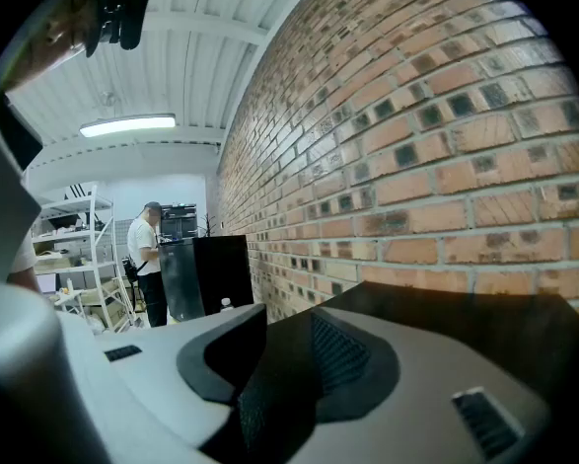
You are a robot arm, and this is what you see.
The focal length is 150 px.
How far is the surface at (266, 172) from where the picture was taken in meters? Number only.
0.74
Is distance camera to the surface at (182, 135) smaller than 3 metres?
Yes.
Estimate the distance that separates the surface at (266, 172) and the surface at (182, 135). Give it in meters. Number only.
2.18
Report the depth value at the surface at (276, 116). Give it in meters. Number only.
0.61
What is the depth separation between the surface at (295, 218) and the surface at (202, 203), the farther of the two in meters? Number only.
2.15
